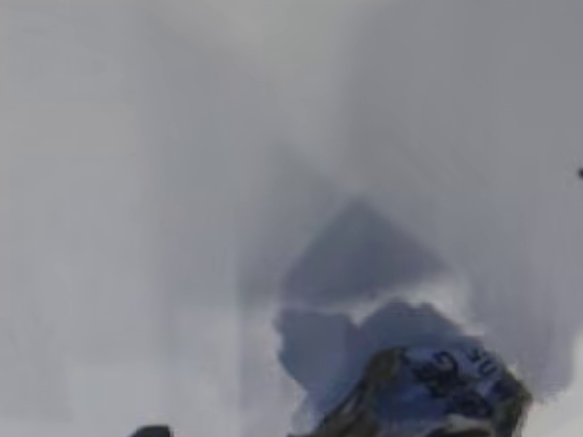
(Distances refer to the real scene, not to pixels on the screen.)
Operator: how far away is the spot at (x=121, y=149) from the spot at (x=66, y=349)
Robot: Approximately 30 millimeters.
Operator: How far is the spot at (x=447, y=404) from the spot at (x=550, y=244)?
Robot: Looks like 26 millimeters.
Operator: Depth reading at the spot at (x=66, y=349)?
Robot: Around 141 millimeters.
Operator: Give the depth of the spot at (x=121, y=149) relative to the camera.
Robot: 131 millimeters from the camera.
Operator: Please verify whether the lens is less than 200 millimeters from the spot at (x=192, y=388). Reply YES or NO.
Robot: YES
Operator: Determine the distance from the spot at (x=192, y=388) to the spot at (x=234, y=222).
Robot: Close to 26 millimeters.
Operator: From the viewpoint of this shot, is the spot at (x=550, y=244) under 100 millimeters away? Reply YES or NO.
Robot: NO
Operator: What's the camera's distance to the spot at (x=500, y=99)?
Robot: I'd estimate 126 millimeters.
